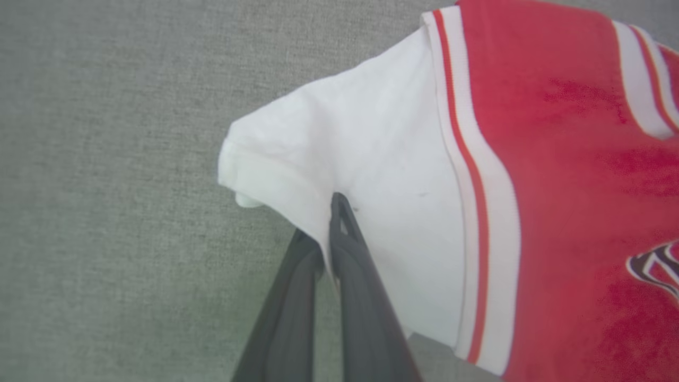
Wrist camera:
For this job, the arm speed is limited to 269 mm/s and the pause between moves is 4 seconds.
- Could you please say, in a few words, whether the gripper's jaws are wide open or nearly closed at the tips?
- Nearly closed at the tips
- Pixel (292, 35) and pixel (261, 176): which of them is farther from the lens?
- pixel (292, 35)
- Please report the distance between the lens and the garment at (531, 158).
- 11.6 cm
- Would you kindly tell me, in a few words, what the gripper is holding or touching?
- The white part of the garment
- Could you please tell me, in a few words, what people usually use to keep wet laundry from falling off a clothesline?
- Clothes pegs
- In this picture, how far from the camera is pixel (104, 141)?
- 11.0 cm
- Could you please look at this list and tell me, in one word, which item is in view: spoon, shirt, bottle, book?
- Shirt
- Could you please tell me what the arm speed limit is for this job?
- The arm speed limit is 269 mm/s.
